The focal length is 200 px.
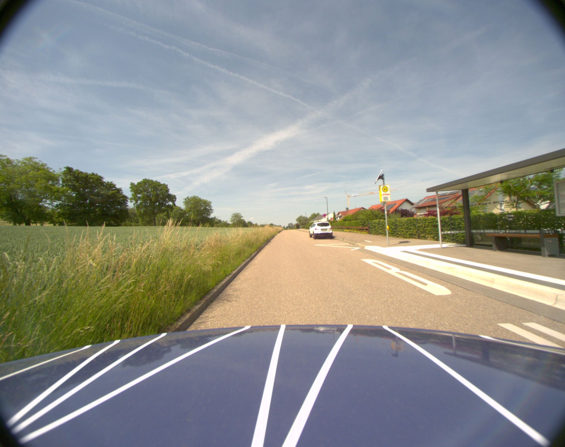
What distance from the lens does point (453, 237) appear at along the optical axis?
382 inches

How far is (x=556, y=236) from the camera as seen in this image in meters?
6.01

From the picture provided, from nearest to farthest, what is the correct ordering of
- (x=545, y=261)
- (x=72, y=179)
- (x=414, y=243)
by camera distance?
(x=545, y=261), (x=414, y=243), (x=72, y=179)

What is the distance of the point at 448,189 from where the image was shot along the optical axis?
7.23 m

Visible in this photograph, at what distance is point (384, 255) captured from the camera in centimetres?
894

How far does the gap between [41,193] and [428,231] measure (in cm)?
5819

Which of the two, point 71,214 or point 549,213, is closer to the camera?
point 549,213

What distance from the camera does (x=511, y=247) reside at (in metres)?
7.02

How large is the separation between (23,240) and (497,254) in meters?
19.1

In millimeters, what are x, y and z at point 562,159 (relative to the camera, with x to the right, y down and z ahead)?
(5997, -1423, 4267)

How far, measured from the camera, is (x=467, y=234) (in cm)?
818

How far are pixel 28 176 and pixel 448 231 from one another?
204ft

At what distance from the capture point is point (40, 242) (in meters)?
8.59

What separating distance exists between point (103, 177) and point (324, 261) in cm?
6008

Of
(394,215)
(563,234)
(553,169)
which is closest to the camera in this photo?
(553,169)

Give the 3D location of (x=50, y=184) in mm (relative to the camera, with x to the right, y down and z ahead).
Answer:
(-43642, -7724, 37121)

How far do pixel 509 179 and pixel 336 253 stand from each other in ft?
21.7

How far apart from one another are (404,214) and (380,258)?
52.5ft

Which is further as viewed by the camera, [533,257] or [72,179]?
[72,179]

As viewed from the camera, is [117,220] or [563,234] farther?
[117,220]

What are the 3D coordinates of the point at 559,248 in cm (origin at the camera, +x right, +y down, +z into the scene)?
(832, 70, 598)

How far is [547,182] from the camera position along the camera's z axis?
7.04m

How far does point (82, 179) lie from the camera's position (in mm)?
42894
